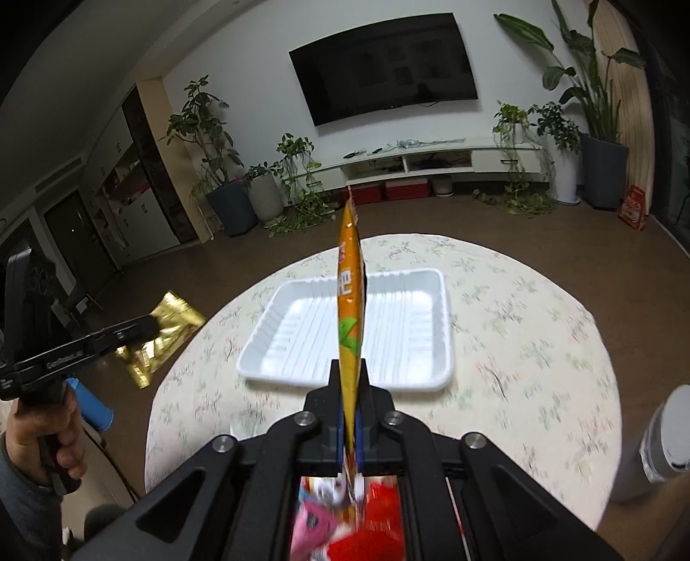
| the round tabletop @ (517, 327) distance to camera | 10.7 inches |
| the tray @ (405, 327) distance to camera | 13.4 inches |
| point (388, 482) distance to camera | 6.8 inches |
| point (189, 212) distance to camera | 96.9 inches |
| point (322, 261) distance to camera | 21.7 inches |
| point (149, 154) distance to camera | 79.9 inches |
